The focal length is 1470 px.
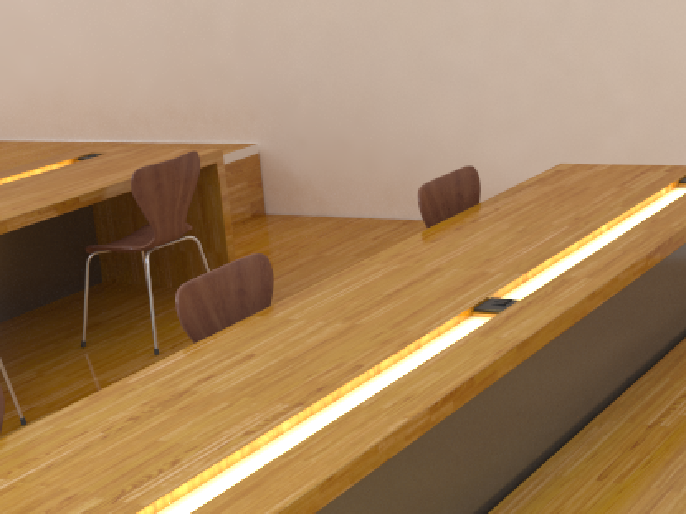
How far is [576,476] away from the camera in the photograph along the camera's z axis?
3.26 meters

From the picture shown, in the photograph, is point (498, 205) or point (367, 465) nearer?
point (367, 465)

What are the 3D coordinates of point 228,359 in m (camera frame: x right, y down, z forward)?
(-0.25, 0.23, 3.34)

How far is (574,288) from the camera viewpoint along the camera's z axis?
11.8 ft

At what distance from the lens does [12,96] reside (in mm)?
8506

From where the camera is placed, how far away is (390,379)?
3.15 m

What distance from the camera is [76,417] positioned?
3.08 metres

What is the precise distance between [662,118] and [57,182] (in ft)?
8.53

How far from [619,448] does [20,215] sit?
2.63 meters

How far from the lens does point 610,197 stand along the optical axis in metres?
4.52

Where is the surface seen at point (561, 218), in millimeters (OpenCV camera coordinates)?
(648, -112, 4313)

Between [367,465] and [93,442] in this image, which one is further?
[93,442]

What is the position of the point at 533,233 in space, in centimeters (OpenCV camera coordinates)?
(55, -7, 418)

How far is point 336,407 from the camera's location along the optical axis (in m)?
3.02

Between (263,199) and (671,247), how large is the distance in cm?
394

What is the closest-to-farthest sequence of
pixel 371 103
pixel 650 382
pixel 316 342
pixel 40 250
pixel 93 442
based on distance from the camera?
pixel 93 442
pixel 316 342
pixel 650 382
pixel 40 250
pixel 371 103

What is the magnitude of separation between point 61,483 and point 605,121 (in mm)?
4277

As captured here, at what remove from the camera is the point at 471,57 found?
682 centimetres

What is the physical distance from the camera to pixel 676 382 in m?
3.76

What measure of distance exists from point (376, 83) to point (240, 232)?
101 cm

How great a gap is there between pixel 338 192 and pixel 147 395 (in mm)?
4342

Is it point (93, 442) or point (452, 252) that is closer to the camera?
point (93, 442)

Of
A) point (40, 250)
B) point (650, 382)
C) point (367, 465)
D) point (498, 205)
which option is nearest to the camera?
point (367, 465)
